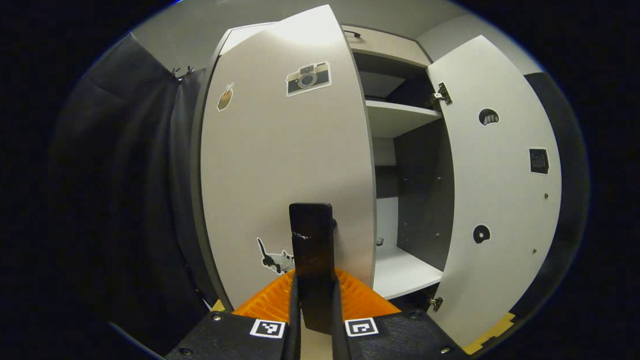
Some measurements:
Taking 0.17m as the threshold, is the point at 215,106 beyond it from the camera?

Yes.

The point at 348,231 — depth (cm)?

Approximately 13.5cm.

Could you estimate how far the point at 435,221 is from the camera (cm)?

Approximately 40.3cm.

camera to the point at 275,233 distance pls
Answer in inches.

Approximately 6.6in.

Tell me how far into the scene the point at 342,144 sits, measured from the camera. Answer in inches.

Approximately 5.6in.

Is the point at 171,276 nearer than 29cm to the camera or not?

No.

